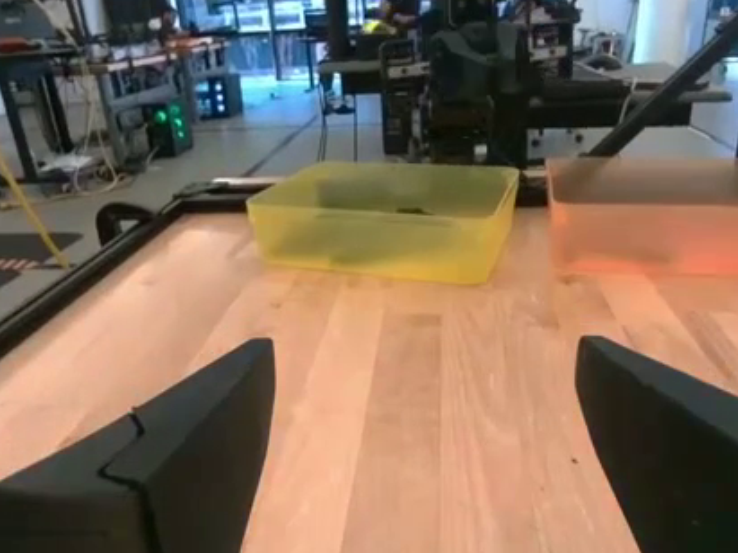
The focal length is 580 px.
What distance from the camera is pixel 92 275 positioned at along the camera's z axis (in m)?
0.590

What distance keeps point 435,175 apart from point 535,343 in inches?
12.65

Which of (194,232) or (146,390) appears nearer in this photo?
(146,390)

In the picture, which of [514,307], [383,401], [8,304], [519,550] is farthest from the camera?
[8,304]

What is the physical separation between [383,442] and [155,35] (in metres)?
5.269

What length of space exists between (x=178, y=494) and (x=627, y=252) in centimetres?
53.9

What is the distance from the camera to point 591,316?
1.531 feet

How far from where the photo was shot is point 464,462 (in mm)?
328

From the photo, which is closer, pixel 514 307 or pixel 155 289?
pixel 514 307

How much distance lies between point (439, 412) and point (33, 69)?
179.15 inches

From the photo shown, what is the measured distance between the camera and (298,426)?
14.49 inches

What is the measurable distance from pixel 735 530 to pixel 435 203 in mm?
659

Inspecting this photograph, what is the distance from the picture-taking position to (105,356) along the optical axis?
0.460 m

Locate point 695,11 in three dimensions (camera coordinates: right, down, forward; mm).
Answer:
(2428, -1969, 4215)

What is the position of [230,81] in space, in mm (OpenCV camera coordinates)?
(-1282, -1809, 5363)

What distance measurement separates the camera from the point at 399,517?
0.296 metres

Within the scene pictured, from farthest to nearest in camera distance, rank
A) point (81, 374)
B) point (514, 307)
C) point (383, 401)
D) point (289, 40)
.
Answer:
point (289, 40) > point (514, 307) > point (81, 374) > point (383, 401)

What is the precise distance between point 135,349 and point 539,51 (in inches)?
17.90

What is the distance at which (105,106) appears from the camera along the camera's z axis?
14.700ft

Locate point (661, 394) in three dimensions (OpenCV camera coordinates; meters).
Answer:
(0.041, 0.016, 0.081)

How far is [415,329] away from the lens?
467 millimetres

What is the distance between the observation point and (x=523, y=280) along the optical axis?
534 millimetres

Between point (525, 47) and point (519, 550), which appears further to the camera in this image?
point (525, 47)
